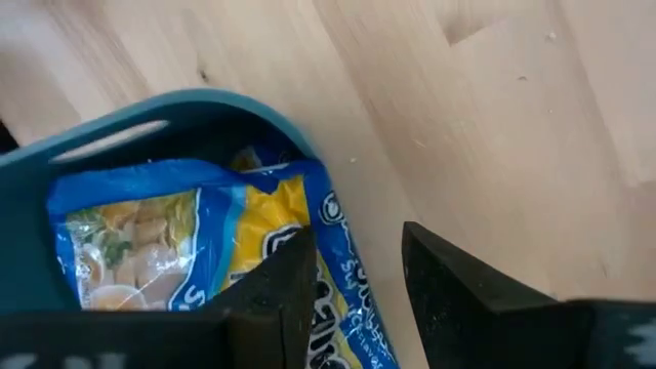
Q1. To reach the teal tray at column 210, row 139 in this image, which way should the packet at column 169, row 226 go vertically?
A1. up

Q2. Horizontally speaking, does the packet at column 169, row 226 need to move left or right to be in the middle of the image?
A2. right

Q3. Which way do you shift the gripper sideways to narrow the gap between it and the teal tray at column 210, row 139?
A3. left

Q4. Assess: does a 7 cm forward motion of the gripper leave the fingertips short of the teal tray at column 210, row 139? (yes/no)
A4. No.

